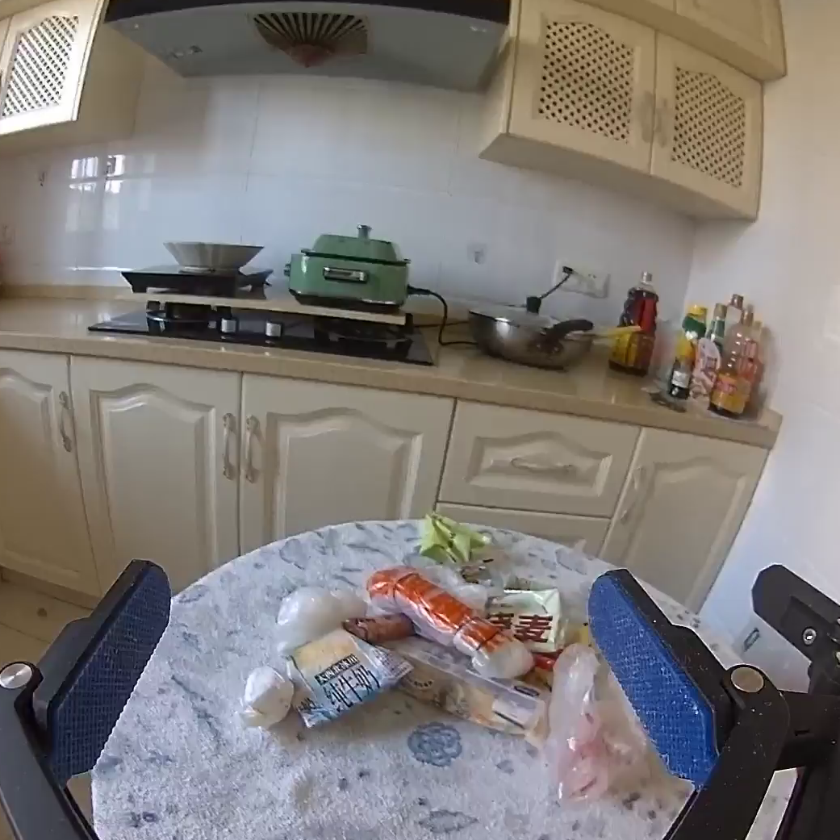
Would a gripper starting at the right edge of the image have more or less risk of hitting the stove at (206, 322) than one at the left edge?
less
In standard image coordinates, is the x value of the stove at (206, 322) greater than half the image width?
no
